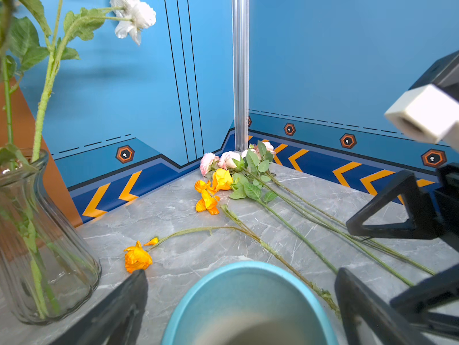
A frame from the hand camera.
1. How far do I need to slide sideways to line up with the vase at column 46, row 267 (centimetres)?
The lateral move that lines the hand up with the vase at column 46, row 267 is 26.2 cm to the left.
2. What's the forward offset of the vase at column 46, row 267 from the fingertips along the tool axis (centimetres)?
Projected onto the approach axis, the distance from the fingertips to the vase at column 46, row 267 comes to 11.9 cm.
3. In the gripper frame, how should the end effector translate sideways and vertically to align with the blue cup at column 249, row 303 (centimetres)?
To center the blue cup at column 249, row 303 on the tool axis, the gripper moves 0.6 cm to the right and 2.7 cm down.
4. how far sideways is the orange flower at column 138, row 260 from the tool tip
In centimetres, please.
To line the gripper up with the orange flower at column 138, row 260, it needs to move 17.3 cm to the left.
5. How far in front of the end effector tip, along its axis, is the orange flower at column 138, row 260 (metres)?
Moving straight along its axis, the tool tip reaches the level of the orange flower at column 138, row 260 after 0.169 m.
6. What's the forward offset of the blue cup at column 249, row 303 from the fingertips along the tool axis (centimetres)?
Projected onto the approach axis, the distance from the fingertips to the blue cup at column 249, row 303 comes to 0.5 cm.
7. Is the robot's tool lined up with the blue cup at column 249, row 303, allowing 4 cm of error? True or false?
true
